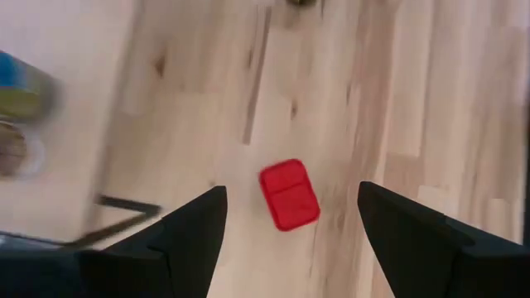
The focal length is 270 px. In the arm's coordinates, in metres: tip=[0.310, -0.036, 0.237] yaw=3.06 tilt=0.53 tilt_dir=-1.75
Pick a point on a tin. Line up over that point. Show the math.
Tin: at (289, 203)
Where the gripper would land: (269, 199)
Gap right in the picture ≈ 0.019 m
Gap up in the picture ≈ -0.003 m
Picture right, in the arm's axes = (cos(yaw), sin(yaw)) = (cos(3.06), sin(3.06)) = (-0.997, 0.082)
Picture up, in the arm's axes = (-sin(yaw), cos(yaw)) = (-0.082, -0.997)
Move = gap right × picture right + gap up × picture up = 0.019 × (-0.997, 0.082) + (-0.003) × (-0.082, -0.997) = (-0.019, 0.005) m
Target = tip + move = (0.310, -0.036) + (-0.019, 0.005) = (0.291, -0.031) m
Length of the move = √((-0.019)² + 0.005²) = 0.01965 m
Lined up to begin with (within 0.02 m)? 0.01965 < 0.02, so yes
